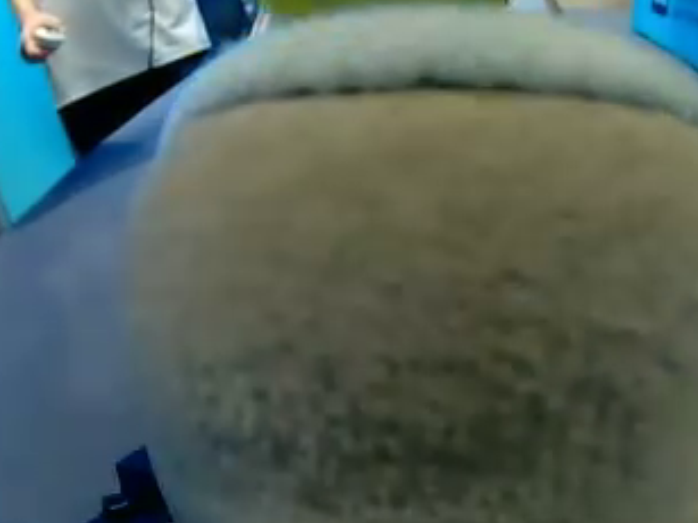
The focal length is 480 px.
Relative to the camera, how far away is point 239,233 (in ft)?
0.157

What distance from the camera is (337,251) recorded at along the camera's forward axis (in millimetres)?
45

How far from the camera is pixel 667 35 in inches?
16.87

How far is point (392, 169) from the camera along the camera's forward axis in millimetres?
44

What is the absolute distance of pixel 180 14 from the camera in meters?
0.925

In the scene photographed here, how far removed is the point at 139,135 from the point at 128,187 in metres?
0.134

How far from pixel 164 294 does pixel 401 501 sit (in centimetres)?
3.4

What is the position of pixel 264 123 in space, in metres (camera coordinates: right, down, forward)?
(-0.009, -0.014, 0.049)

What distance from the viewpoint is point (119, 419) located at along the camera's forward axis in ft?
0.545

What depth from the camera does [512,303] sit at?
0.042 meters

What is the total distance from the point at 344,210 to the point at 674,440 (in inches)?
1.67

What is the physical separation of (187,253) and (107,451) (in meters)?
0.147

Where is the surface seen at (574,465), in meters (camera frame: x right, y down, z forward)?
(0.021, 0.021, 0.041)

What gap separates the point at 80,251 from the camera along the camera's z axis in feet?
0.921

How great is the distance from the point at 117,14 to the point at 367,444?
1.068 m

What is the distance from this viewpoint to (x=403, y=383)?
0.044 metres

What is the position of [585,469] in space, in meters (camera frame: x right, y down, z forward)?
(0.023, 0.022, 0.041)
